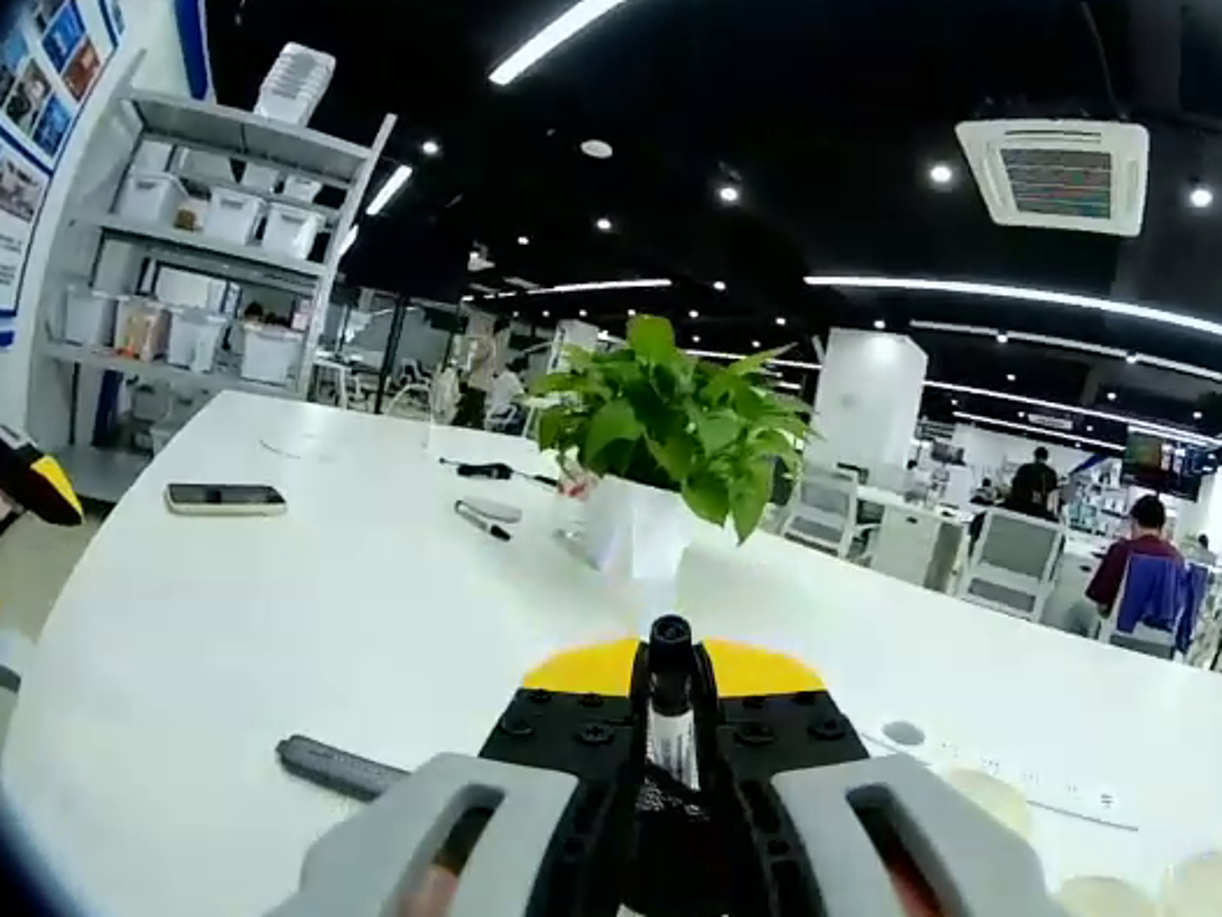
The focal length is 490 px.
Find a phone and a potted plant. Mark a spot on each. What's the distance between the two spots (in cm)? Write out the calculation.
Phone: at (247, 503), depth: about 41.6 cm
Potted plant: at (680, 434), depth: about 55.4 cm
Gap across the image: about 50.6 cm
Depth gap = 55.4 - 41.6 = 13.8 cm
Straight-line distance = sqrt(gap across the image^2 + depth gap^2) = sqrt(50.6^2 + 13.8^2) = 52.4 cm
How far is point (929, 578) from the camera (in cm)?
274.0
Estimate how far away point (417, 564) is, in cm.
47.1
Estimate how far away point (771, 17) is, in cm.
161.4
